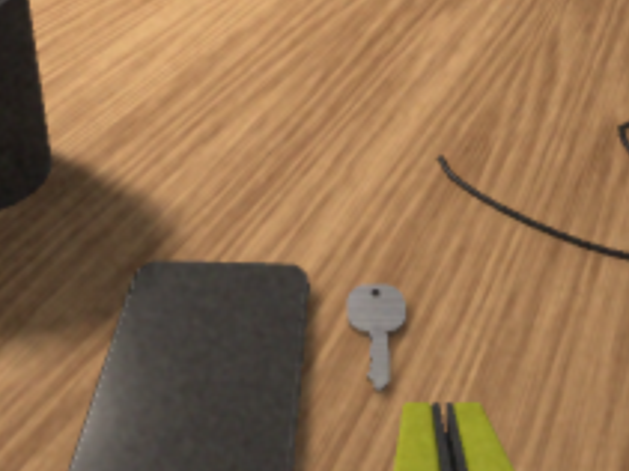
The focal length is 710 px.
Could you work out the distance between the phone at column 195, row 394 and the key at column 377, row 326?
7.2 centimetres
How far off is the key at column 377, row 326 from whoever took this picture?
28.3 centimetres
How much farther off is the point at column 159, row 204 than the phone at column 195, row 394?
7.7 centimetres
Camera distance of the point at column 523, row 228?
32.2 centimetres
Which of the point at column 314, row 150 or the point at column 141, row 386 is the shorter distance from the camera?
the point at column 141, row 386
depth of the point at column 526, row 347
27.9 centimetres
How far back from the lens is the point at column 365, row 338?
28.4 centimetres
